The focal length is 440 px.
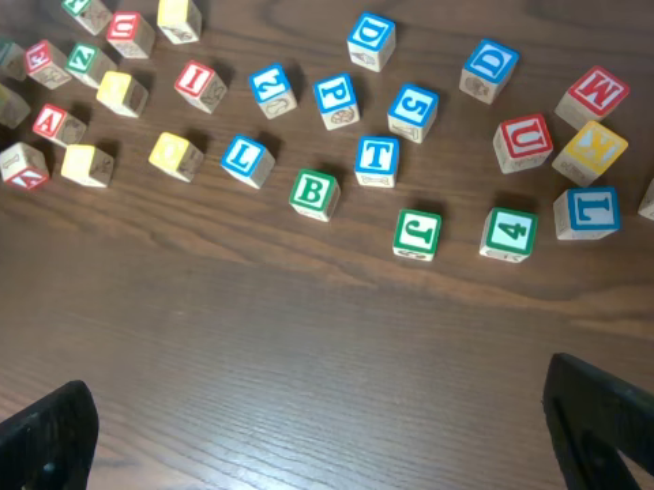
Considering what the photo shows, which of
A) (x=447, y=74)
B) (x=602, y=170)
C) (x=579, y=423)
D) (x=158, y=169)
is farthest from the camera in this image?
(x=158, y=169)

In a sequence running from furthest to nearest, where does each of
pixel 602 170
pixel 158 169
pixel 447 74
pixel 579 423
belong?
1. pixel 158 169
2. pixel 447 74
3. pixel 602 170
4. pixel 579 423

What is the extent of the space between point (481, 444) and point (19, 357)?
15.92 inches

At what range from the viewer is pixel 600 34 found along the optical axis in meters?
0.361

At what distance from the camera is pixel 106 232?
0.404 m

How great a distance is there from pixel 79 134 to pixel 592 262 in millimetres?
465

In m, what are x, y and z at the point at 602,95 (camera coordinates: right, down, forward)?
(0.195, -0.106, 0.320)

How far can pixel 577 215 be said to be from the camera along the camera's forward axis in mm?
306

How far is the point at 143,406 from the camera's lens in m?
0.364

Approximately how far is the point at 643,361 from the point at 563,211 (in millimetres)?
114

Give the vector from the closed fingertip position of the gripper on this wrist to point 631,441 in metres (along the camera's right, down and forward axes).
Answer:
(0.054, -0.003, -0.022)

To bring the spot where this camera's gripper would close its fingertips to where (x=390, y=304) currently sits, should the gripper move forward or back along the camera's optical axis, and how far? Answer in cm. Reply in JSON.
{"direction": "forward", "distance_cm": 25.1}

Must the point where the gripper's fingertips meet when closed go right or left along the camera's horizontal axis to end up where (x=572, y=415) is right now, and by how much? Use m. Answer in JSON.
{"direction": "right", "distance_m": 0.052}

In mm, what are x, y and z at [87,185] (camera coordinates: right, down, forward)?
(-231, -57, 413)

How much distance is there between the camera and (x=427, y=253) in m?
0.323

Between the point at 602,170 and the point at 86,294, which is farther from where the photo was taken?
the point at 86,294

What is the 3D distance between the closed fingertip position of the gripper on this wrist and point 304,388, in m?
0.262

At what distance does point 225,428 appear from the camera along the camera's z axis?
0.349 metres

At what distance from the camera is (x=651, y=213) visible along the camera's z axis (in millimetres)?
317

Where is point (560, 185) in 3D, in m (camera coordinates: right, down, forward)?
(0.177, -0.045, 0.342)

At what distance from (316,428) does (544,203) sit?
0.243m

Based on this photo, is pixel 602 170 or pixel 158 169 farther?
pixel 158 169

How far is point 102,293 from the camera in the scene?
1.288 feet

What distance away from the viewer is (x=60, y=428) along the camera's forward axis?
3.19 inches

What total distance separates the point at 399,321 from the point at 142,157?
282mm

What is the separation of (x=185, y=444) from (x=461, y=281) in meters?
0.254

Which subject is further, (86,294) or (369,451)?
(86,294)
